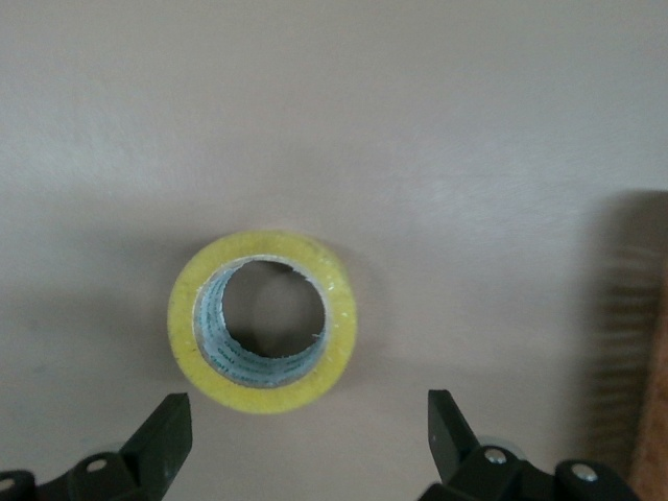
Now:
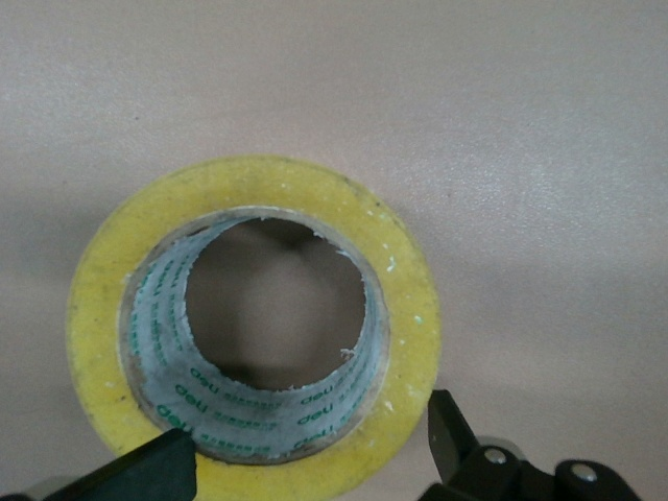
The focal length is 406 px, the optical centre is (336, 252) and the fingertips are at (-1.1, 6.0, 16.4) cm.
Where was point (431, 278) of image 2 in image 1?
[352, 293]
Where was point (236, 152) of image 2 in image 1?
[249, 219]
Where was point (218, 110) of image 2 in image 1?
[238, 195]
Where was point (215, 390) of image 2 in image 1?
[238, 354]
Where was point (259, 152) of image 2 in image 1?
[265, 225]
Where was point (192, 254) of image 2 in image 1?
[228, 275]
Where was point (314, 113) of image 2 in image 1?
[293, 195]
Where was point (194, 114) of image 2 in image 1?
[225, 198]
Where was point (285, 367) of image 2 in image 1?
[276, 335]
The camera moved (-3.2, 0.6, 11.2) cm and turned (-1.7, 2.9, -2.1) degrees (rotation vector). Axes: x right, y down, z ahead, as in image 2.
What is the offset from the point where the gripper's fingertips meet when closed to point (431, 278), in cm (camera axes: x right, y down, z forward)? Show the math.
Match in image 1: (352, 293)
Lens distortion: small
Without the rotation = (352, 293) rotated by (1.7, -2.9, 2.1) degrees = (330, 281)
Parallax in x = 330 − 431 = -101 px
Pixels from centre = 330 − 336 = -6 px
Depth = (focal length × move right − pixels from centre × move ahead) ÷ parallax = (406 × (-3.2) − (-6) × 11.2) ÷ (-101) = (-1299.2 − (-67.2)) ÷ (-101) = -1232 ÷ (-101) = 12.2 cm
Right of the camera = (x − centre x) × depth ÷ focal length = (431 − 336) × 12.2 ÷ 406 = 2.9 cm
Down from the camera = (y − centre y) × depth ÷ focal length = (278 − 252) × 12.2 ÷ 406 = 0.8 cm
Offset = (right, down, depth) − fingertips = (2.9, 0.8, 12.2) − (-1.1, 6.0, 16.4) = (4.0, -5.2, -4.2) cm
Would the fingertips close on that exact spot? no
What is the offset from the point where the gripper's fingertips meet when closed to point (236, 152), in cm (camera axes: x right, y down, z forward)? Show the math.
Match in image 1: (249, 219)
Lens distortion: small
Without the rotation = (249, 219) rotated by (1.7, -2.9, 2.1) degrees = (228, 203)
Parallax in y = 203 − 152 = 51 px
Pixels from centre = 203 − 252 = -49 px
Depth = (focal length × move down − pixels from centre × move ahead) ÷ parallax = (406 × 0.6 − (-49) × 11.2) ÷ 51 = (243.6 − (-548.8)) ÷ 51 = 792.4 ÷ 51 = 15.5 cm
Right of the camera = (x − centre x) × depth ÷ focal length = (236 − 336) × 15.5 ÷ 406 = -3.8 cm
Down from the camera = (y − centre y) × depth ÷ focal length = (152 − 252) × 15.5 ÷ 406 = -3.8 cm
Offset = (right, down, depth) − fingertips = (-3.8, -3.8, 15.5) − (-1.1, 6.0, 16.4) = (-2.7, -9.8, -0.9) cm
Would the fingertips close on that exact spot? no
